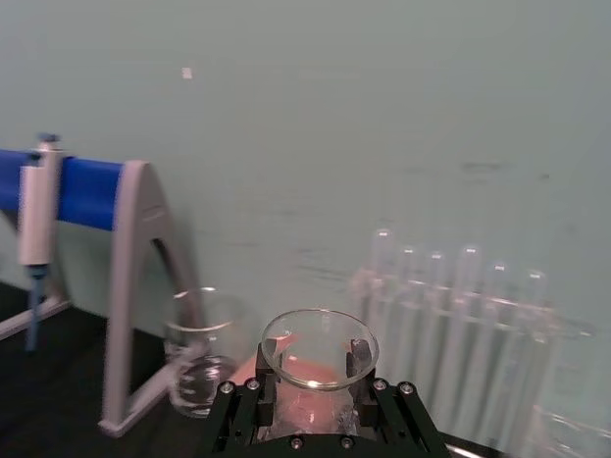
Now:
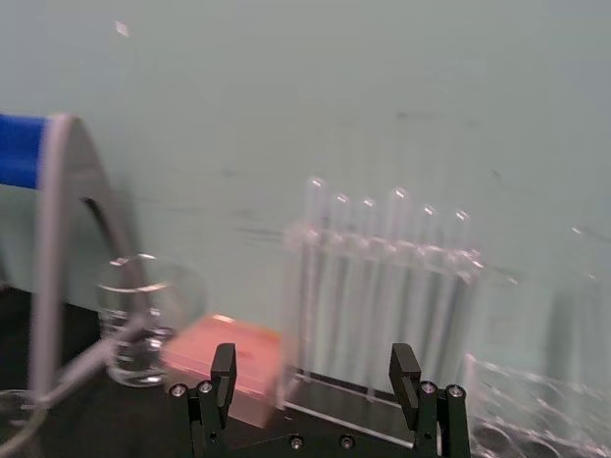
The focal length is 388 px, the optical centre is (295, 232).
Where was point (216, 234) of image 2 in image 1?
[275, 271]
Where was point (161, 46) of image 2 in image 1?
[227, 90]
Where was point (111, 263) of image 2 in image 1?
[174, 296]
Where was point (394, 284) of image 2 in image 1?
[457, 331]
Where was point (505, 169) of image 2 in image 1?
[583, 225]
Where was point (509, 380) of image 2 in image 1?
[581, 438]
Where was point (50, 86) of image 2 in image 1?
[117, 123]
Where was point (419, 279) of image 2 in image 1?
[484, 328]
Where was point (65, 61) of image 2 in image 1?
[132, 100]
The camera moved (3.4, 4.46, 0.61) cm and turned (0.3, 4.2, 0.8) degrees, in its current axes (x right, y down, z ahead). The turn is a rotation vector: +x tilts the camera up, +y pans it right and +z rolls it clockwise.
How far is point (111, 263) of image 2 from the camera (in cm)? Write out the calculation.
Same point in image 1: (174, 296)
Lens distortion: small
Corrected for the turn = (174, 296) rotated by (-0.3, -4.2, -0.8) degrees = (143, 302)
Disparity in y = 302 - 263 = 39 px
Pixels from centre = 302 - 232 = 70 px
Depth = (focal length * move down - pixels from centre * move ahead) / disparity = (388 * 4.46 - 70 * 0.61) / 39 = (1730.48 - 42.7) / 39 = 1687.78 / 39 = 43.3 cm
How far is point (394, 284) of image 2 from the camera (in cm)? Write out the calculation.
Same point in image 1: (457, 331)
Lens distortion: small
Corrected for the turn = (457, 331) rotated by (-0.3, -4.2, -0.8) degrees = (426, 328)
Disparity in y = 328 - 284 = 44 px
Pixels from centre = 328 - 232 = 96 px
Depth = (focal length * move down - pixels from centre * move ahead) / disparity = (388 * 4.46 - 96 * 0.61) / 44 = (1730.48 - 58.56) / 44 = 1671.92 / 44 = 38.0 cm
